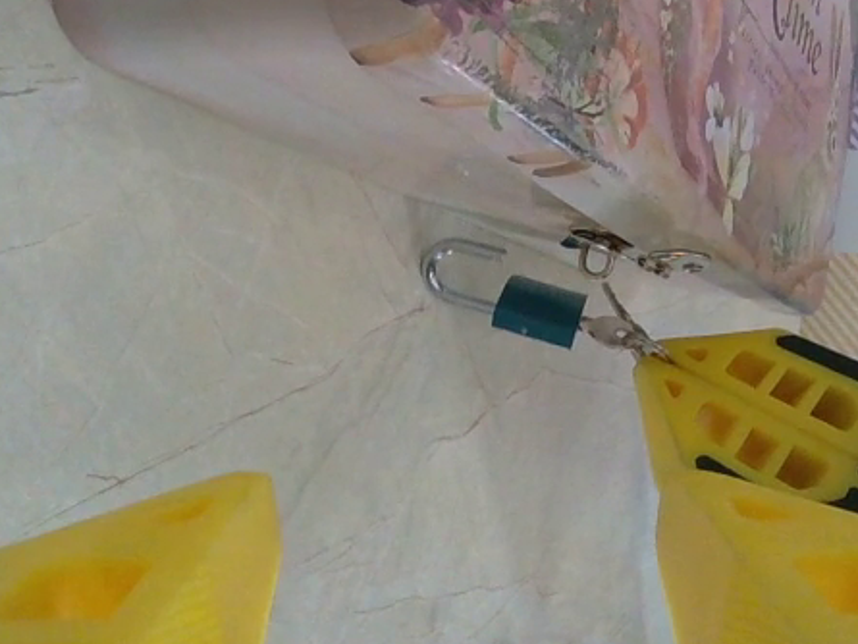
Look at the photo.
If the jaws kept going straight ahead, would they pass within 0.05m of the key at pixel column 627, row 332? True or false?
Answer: False
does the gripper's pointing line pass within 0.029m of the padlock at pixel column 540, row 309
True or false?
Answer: False
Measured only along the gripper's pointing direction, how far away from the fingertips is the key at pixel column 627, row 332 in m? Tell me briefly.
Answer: The key at pixel column 627, row 332: 0.12m.
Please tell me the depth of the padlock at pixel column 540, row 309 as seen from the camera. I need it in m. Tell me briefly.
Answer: It's roughly 0.22m from the lens.
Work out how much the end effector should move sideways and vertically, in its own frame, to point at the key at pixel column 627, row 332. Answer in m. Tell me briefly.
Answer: Move 0.05m to the right and 0.06m down.
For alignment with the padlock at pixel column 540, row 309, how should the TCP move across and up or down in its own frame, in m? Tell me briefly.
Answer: Move the gripper 0.02m to the right and 0.05m down.
